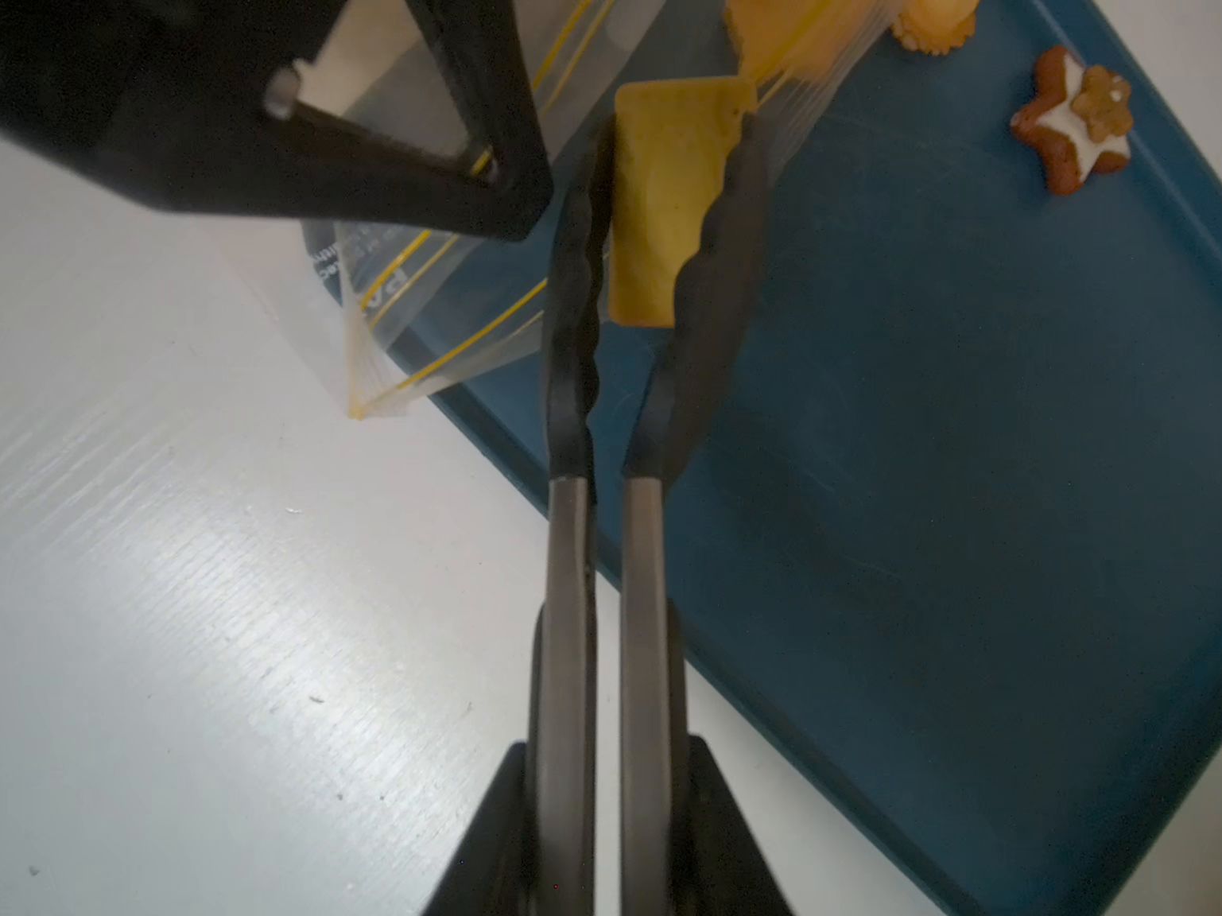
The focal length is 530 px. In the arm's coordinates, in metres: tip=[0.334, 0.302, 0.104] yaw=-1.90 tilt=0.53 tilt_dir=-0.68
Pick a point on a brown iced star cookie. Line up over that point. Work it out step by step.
Brown iced star cookie: at (1074, 124)
Going straight down, the gripper lands at: (598, 773)
Gap right in the image ≈ 0.194 m
Gap up in the image ≈ 0.176 m
Image right, in the arm's axes = (cos(yaw), sin(yaw)) = (cos(-1.90), sin(-1.90)) = (-0.323, -0.946)
Image up, in the arm's axes = (-sin(yaw), cos(yaw)) = (0.946, -0.323)
Move = gap right × image right + gap up × image up = 0.194 × (-0.323, -0.946) + 0.176 × (0.946, -0.323) = (0.104, -0.240) m
New position = tip + move = (0.334, 0.302) + (0.104, -0.240) = (0.438, 0.062) m
Distance to move = √(0.104² + (-0.240)²) = 0.262 m
Lined up before the move (within 0.02 m)? 0.262 ≥ 0.02, so no
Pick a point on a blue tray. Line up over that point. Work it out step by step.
Blue tray: at (1010, 498)
Going straight down, the gripper lands at: (598, 773)
Gap right in the image ≈ 0.182 m
Gap up in the image ≈ 0.044 m
Image right, in the arm's axes = (cos(yaw), sin(yaw)) = (cos(-1.90), sin(-1.90)) = (-0.323, -0.946)
Image up, in the arm's axes = (-sin(yaw), cos(yaw)) = (0.946, -0.323)
Move = gap right × image right + gap up × image up = 0.182 × (-0.323, -0.946) + 0.044 × (0.946, -0.323) = (-0.017, -0.186) m
New position = tip + move = (0.334, 0.302) + (-0.017, -0.186) = (0.317, 0.116) m
Distance to move = √((-0.017)² + (-0.186)²) = 0.187 m
Lined up before the move (within 0.02 m)? 0.187 ≥ 0.02, so no
